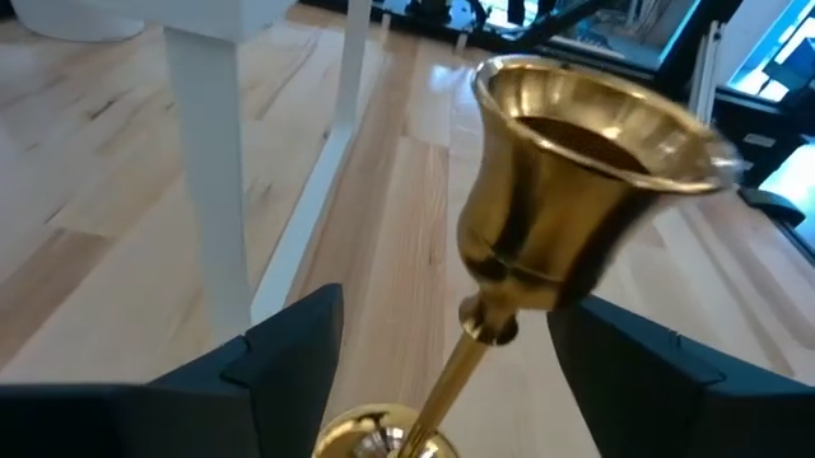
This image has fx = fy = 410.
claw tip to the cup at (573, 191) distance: 67 mm
